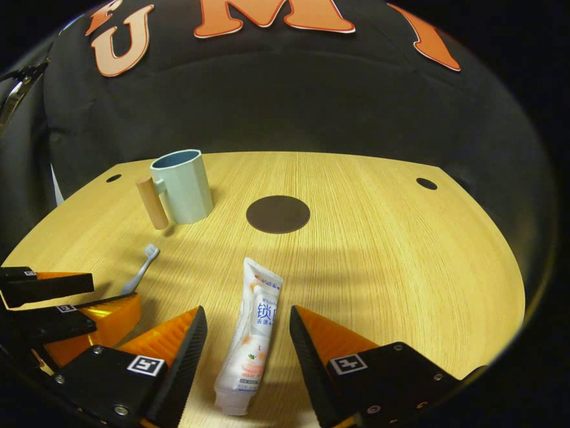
Question: What distance is pixel (154,216) from the camera at, in inches? Reply in plain English.
Answer: Looks like 8.8 inches.

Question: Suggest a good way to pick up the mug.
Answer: Grip it by the handle.

Question: Now determine: pixel (212,181) or pixel (135,289), which is farther from the camera? Reply in plain English.
Answer: Pixel (212,181), it's more distant.

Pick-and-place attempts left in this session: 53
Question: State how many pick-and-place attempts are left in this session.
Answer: There are 53 attempts left.

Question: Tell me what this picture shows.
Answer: Orange and black gripper fingers reach over a light wooden table holding a white tube, a toothbrush, a pale mug and a dark round disc, with a black cloth bearing orange letters behind.

Question: Please compare the cup at (182,186) and the white toothpaste tube at (253,334) and say which is nearer to the camera. Reply in plain English.
Answer: The white toothpaste tube is the nearer one.

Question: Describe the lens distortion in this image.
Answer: Strong fisheye curve, dark corners.

